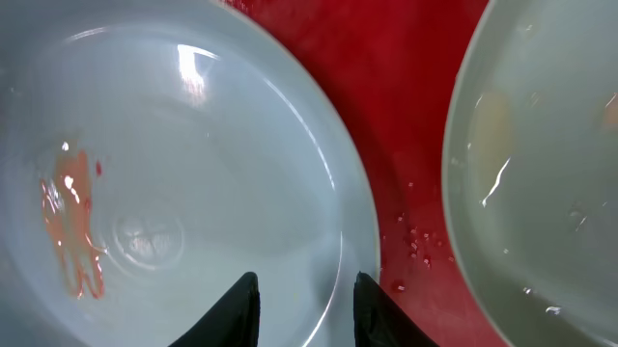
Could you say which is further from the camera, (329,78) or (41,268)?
(41,268)

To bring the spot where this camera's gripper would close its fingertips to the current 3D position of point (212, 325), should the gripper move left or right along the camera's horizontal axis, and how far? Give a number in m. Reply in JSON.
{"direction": "left", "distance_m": 0.018}

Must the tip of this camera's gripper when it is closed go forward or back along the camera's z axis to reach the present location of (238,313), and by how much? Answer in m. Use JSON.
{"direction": "back", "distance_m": 0.026}

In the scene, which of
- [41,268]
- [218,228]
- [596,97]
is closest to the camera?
[596,97]

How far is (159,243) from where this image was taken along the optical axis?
5.22 inches

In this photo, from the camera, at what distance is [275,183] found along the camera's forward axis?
119 millimetres

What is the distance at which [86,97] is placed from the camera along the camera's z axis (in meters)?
0.12

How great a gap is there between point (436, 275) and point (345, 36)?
9.6cm

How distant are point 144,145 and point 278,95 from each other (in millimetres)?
60

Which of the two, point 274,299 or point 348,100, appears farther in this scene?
point 274,299

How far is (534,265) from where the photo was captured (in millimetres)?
110

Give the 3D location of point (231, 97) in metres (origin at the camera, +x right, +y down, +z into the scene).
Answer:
(-0.027, -0.027, 0.114)

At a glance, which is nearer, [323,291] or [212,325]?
[212,325]

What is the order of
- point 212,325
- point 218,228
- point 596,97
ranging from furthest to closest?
1. point 218,228
2. point 596,97
3. point 212,325

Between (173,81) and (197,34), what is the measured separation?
2.0 cm

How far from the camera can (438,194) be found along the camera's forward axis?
113 mm

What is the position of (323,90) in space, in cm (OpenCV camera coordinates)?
(0.6, -2.9, 10.9)

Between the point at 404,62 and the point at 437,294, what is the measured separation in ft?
0.30

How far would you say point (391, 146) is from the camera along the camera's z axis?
11.1 centimetres

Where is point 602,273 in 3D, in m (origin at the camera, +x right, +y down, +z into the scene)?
(0.101, 0.034, 0.106)

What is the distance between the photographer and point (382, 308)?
69 mm

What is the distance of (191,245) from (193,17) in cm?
8.7

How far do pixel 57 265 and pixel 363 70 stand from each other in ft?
0.53

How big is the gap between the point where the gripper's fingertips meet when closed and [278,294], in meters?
0.04

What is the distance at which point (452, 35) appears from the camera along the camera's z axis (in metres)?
0.10

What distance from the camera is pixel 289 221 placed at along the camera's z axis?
0.12 metres

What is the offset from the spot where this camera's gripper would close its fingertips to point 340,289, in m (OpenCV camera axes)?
(0.014, 0.012, 0.030)
